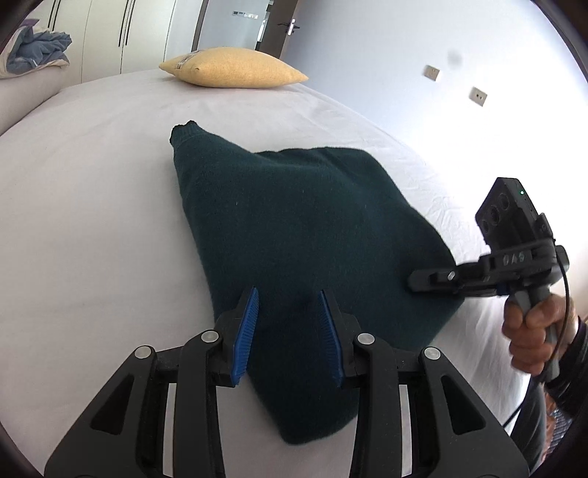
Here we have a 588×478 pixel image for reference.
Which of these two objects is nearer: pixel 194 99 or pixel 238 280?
pixel 238 280

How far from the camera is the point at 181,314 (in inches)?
4.87

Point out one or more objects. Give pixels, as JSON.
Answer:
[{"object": "dark handle", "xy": [291, 27]}]

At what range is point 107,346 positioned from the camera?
9.3cm

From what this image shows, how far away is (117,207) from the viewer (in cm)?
16.3

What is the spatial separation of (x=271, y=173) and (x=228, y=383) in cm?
16.1

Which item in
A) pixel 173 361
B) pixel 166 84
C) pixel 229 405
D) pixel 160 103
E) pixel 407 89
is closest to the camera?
pixel 173 361

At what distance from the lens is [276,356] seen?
0.360 feet

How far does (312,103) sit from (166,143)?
506 millimetres

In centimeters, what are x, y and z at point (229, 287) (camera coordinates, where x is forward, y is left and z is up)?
(12.8, 3.4, -2.8)

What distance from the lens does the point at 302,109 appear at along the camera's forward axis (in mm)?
515

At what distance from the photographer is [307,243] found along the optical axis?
0.159 m

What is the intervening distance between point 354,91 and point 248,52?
1371mm

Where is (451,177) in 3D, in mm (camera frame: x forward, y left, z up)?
(1211, -1111, 414)

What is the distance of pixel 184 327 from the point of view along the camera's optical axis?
0.119 m

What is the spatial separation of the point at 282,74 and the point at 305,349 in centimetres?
77.8

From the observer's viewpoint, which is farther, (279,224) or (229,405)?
(279,224)

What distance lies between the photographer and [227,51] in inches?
19.49
